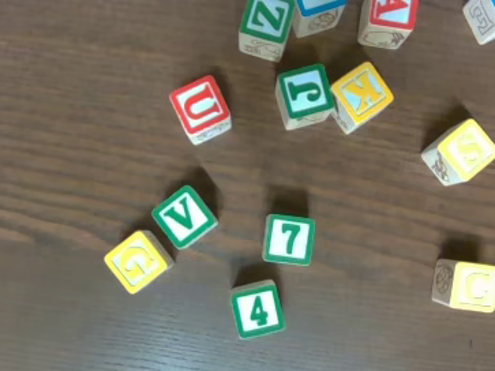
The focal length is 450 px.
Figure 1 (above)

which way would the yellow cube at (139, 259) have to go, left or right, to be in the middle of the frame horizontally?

right

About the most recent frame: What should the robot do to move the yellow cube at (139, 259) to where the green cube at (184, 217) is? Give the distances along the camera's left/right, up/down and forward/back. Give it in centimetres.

2.9 right, 2.7 up, 0.1 back

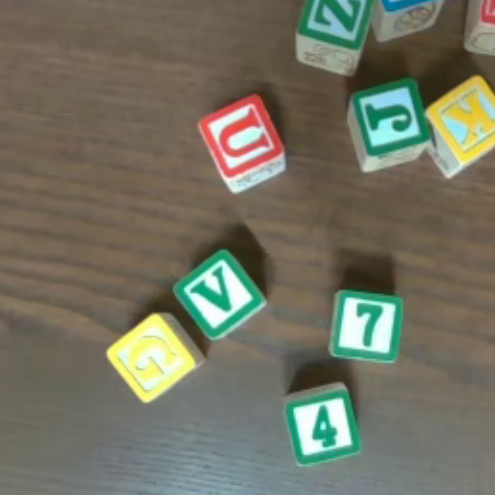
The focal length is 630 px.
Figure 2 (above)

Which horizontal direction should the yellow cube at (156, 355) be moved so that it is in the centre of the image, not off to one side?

right

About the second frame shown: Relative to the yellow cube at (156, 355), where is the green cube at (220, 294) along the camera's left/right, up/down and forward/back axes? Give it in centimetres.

2.9 right, 2.7 up, 0.1 back

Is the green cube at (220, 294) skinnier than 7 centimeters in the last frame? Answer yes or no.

yes

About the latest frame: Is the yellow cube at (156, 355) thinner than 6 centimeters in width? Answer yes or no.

yes

